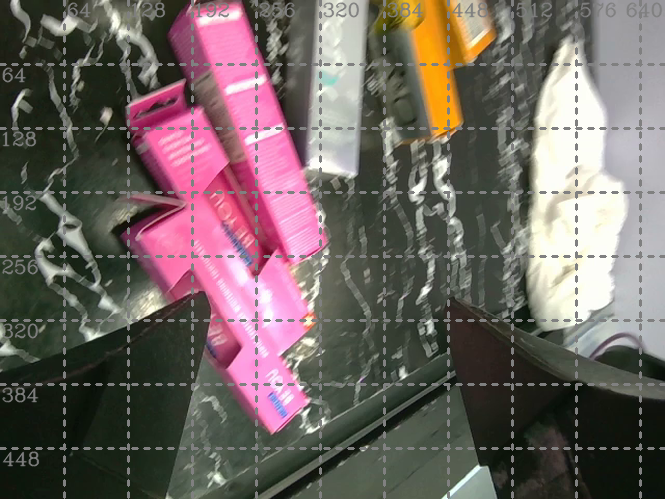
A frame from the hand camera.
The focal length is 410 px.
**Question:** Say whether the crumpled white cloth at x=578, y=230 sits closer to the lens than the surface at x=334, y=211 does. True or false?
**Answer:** False.

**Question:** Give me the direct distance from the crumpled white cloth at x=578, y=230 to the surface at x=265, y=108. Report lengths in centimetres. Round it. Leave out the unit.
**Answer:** 45

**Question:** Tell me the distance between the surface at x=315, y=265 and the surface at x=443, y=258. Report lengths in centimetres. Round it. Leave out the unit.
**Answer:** 16

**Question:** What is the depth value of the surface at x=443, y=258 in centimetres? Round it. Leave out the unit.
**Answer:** 42

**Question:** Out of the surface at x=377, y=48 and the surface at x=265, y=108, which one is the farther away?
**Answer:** surface at x=377, y=48

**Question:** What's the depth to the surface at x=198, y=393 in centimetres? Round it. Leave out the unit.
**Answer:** 27

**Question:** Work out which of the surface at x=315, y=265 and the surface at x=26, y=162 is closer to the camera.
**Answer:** surface at x=26, y=162

